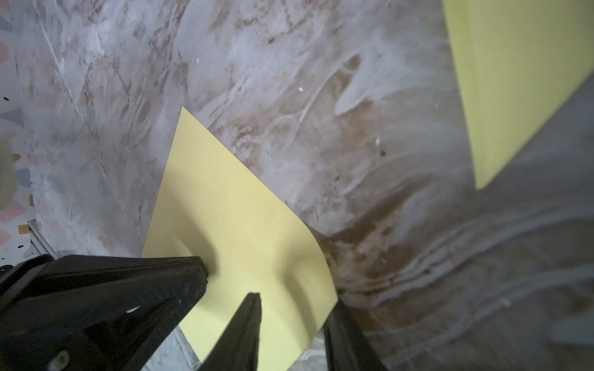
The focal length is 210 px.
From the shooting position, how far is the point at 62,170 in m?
0.289

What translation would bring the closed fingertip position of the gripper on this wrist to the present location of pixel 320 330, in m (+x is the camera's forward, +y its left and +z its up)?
(0.005, -0.013, -0.015)

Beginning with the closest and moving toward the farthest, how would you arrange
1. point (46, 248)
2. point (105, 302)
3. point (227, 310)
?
point (105, 302) → point (227, 310) → point (46, 248)

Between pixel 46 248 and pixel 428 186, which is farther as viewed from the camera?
pixel 46 248

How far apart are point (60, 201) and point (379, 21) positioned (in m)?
0.453

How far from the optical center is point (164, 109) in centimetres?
14.9

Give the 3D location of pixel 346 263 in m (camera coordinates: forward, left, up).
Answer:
(0.091, -0.023, -0.032)

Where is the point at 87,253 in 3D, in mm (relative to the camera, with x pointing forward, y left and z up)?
(271, 268, -85)

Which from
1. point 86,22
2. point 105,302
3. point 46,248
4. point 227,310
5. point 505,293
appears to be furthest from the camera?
point 46,248

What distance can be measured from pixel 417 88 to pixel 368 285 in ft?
0.238

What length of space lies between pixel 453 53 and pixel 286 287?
4.38 inches

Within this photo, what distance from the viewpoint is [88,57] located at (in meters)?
0.207

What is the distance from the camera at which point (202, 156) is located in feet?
0.435

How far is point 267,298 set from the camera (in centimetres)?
11.4

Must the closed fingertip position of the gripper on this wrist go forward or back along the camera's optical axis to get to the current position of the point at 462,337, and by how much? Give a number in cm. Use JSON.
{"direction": "back", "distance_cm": 2.4}

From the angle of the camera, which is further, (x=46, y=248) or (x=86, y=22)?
(x=46, y=248)

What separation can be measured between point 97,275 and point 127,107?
0.127 m

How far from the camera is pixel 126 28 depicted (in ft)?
0.540

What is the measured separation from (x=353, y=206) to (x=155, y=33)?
172mm

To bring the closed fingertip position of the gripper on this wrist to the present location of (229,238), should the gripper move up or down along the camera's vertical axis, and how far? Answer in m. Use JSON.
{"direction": "up", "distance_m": 0.020}

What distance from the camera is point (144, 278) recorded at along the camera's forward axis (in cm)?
11.5

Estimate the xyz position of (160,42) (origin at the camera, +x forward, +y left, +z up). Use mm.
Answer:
(143, 91, 91)

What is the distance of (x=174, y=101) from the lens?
142mm

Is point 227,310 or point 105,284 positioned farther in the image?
point 227,310

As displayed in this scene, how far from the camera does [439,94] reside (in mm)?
68

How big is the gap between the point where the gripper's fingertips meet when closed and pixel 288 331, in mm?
26

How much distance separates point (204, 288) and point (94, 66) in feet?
0.753
